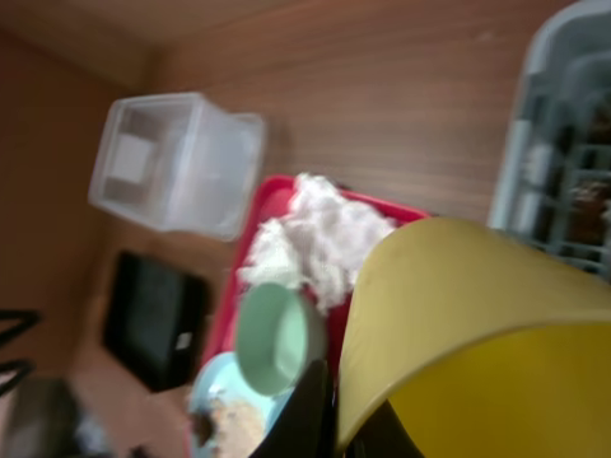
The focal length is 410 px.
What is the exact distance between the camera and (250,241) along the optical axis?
0.568m

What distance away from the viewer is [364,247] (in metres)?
0.408

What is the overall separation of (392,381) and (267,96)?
57.8 cm

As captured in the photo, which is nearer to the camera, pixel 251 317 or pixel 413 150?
pixel 413 150

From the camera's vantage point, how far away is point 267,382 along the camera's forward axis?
1.504ft

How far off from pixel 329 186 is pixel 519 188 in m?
0.235

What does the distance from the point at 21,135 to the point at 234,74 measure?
47.9 cm

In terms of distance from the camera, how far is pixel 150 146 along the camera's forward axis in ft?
2.620

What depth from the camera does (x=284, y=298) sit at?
0.480 m

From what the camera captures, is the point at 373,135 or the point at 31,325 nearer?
the point at 373,135

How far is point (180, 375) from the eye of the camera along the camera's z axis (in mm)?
614

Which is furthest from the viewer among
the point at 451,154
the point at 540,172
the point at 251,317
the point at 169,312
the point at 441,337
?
the point at 169,312

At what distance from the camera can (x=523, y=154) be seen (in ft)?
0.770

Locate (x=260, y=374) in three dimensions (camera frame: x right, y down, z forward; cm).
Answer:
(-4.9, 16.2, 46.5)

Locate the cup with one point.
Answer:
(508, 344)

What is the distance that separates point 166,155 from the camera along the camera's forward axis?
794 millimetres

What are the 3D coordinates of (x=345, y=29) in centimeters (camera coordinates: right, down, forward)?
(5.0, -24.6, 50.4)

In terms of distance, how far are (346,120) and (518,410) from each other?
0.397m
